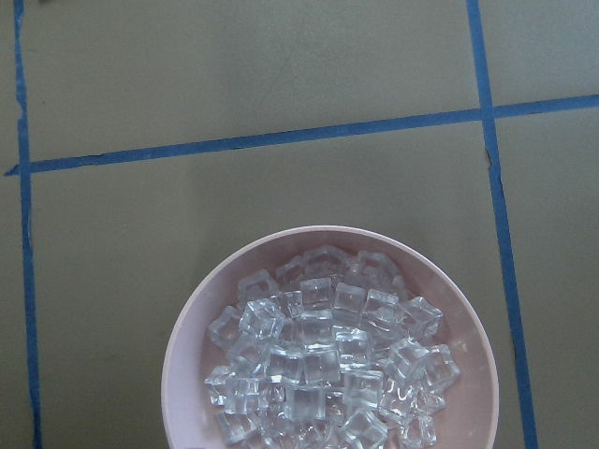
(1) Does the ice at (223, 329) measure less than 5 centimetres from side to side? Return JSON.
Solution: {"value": true}
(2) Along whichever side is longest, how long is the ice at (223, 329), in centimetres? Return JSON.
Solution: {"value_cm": 2.9}
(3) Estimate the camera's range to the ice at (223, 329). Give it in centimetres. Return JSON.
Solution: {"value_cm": 31.6}
